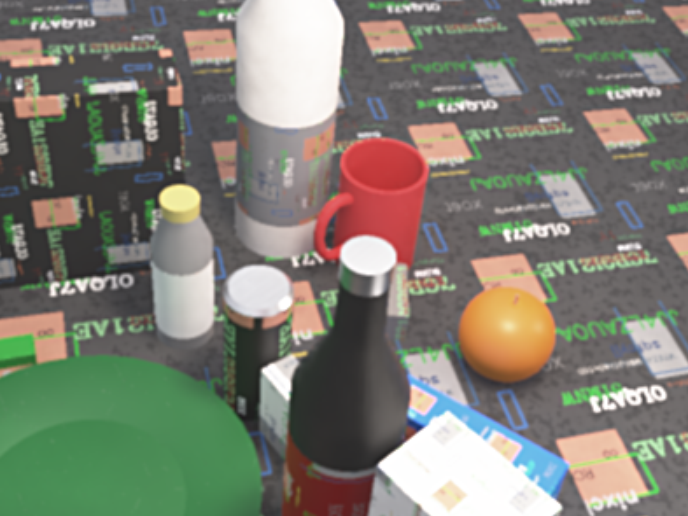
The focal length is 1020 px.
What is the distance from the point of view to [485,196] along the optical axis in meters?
1.073

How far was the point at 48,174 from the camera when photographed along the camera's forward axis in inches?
33.59

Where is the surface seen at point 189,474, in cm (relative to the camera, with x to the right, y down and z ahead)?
(-11.8, 16.7, 79.7)

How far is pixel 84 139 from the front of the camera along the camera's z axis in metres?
0.838

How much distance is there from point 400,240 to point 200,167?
0.826 ft

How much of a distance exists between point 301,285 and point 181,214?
0.192 meters

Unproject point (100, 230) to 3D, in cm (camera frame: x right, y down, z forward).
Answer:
(-21.1, -2.4, 90.9)

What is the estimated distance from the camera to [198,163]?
3.526 feet

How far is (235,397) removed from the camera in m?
0.825

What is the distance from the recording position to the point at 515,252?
3.327 feet

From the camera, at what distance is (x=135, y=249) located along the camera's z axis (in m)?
0.935

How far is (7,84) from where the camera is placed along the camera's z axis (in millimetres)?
810

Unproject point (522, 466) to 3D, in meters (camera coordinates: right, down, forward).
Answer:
(0.127, 0.148, 0.720)

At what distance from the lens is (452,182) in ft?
3.561
